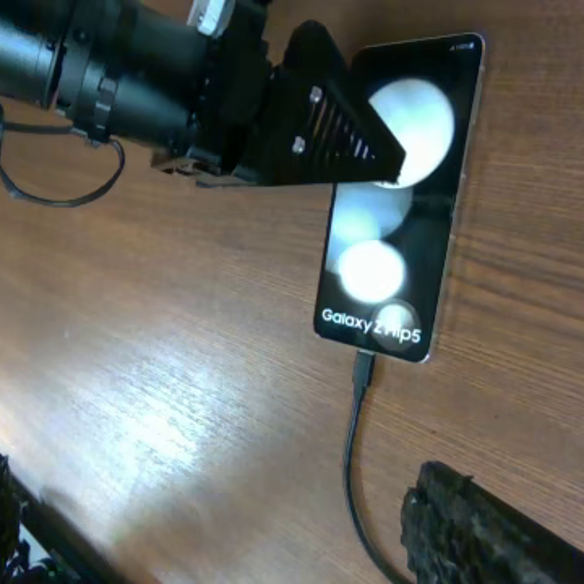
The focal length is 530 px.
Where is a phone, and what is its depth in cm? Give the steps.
Position in the image: (382, 273)
Edges: (368, 349), (421, 40)
Apparent span = √((421 - 368)² + (349 - 40)²) = 314 px
Physical span ≈ 16.6 cm
Depth = focal length · physical span / apparent span = 530 · 16.6 / 314 = 28.0 cm
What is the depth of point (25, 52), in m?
0.201
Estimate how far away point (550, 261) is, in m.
0.240
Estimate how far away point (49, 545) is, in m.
0.499
